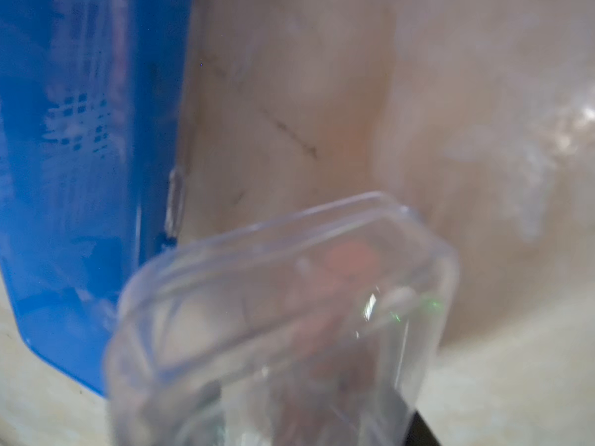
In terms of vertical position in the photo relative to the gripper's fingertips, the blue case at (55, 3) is further up.
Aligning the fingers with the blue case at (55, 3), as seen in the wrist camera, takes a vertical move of 9.2 cm up.
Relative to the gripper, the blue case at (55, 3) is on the left.
